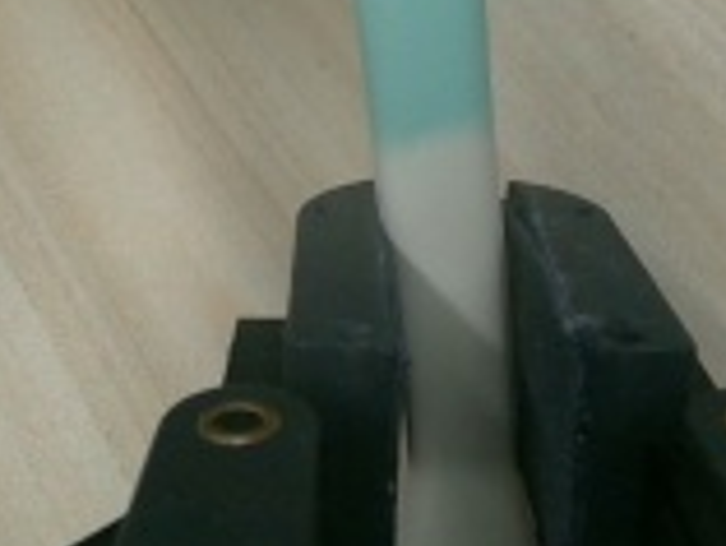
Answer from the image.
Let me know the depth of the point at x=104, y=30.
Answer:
About 15.0 centimetres
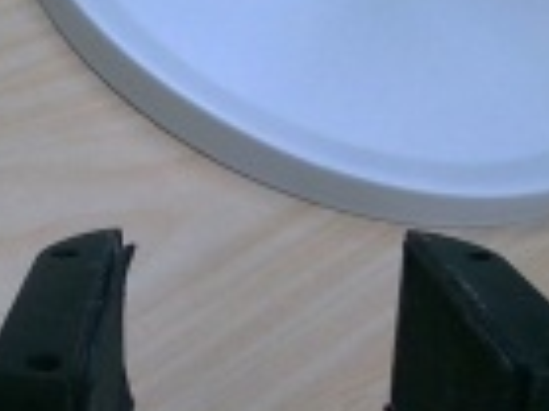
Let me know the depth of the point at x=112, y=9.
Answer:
About 21.8 centimetres
